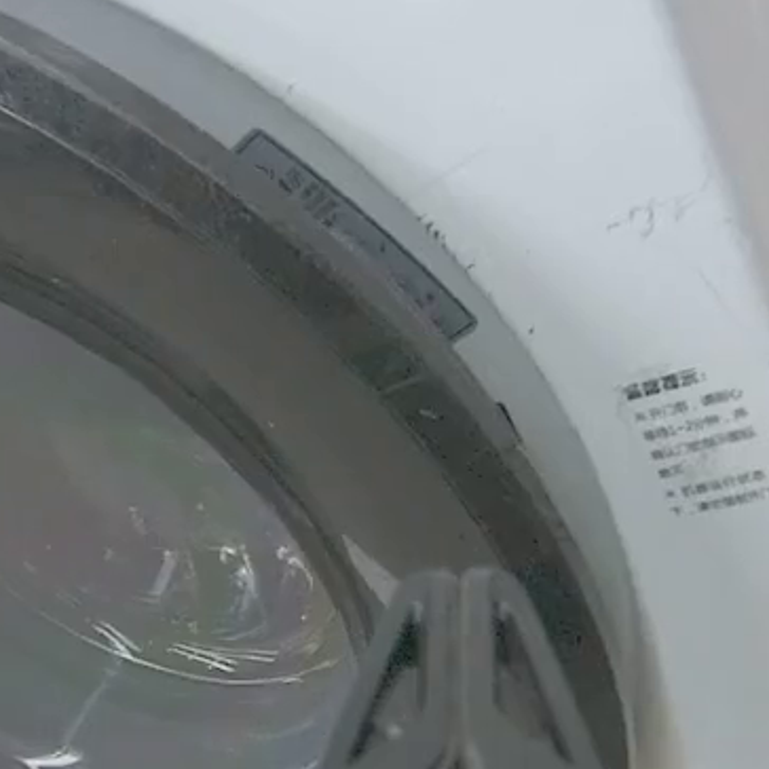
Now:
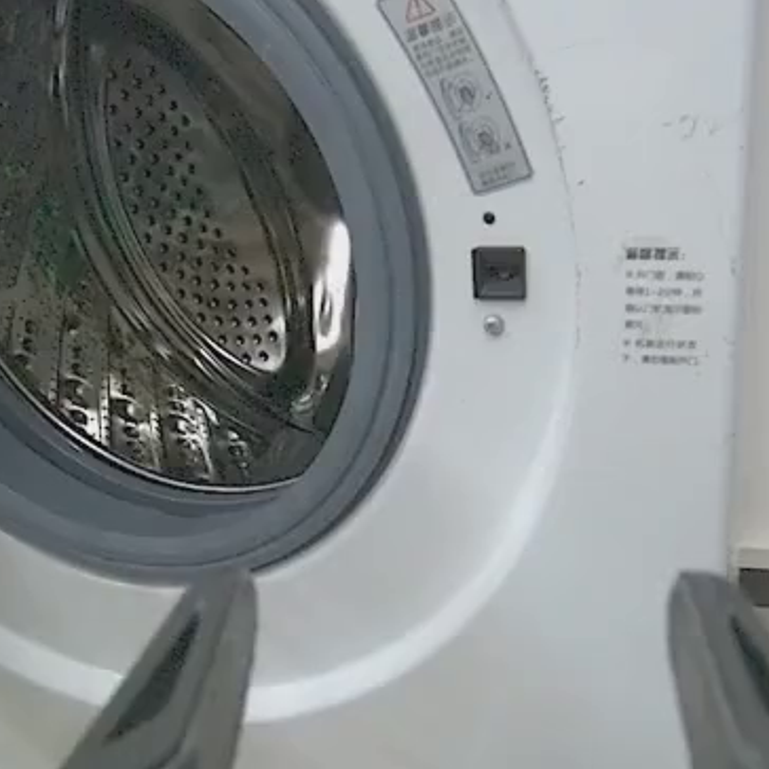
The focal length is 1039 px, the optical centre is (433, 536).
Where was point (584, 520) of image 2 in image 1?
[701, 693]
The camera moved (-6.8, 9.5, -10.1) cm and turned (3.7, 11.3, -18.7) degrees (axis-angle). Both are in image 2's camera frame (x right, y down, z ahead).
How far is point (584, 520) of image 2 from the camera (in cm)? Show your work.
Same point in image 1: (701, 693)
Lens distortion: small
Corrected for the turn = (701, 693) rotated by (-3.7, -11.3, 18.7) degrees = (422, 801)
Parallax in y = 801 - 520 = 281 px
Pixels from centre = 801 - 536 = 265 px
Depth = (focal length * move down - pixels from centre * move ahead) / parallax = (1039 * 9.5 - 265 * (-10.1)) / 281 = (9870.5 - (-2676.5)) / 281 = 12547 / 281 = 44.7 cm
